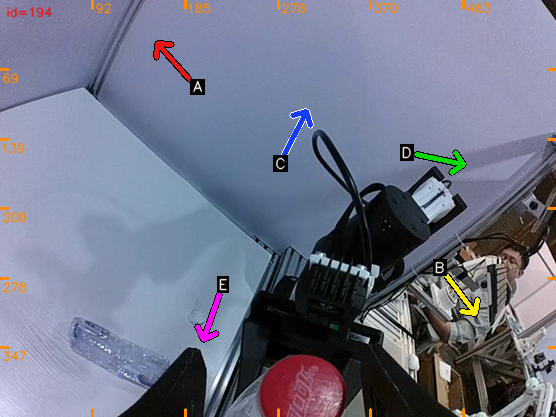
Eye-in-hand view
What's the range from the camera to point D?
The depth is 59.2 cm.
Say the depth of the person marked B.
Depth: 121.8 cm.
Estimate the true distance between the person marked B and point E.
They're about 141.7 cm apart.
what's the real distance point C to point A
My estimate is 43.4 cm.
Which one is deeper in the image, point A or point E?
Farther: point A
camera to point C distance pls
Around 64.8 cm.
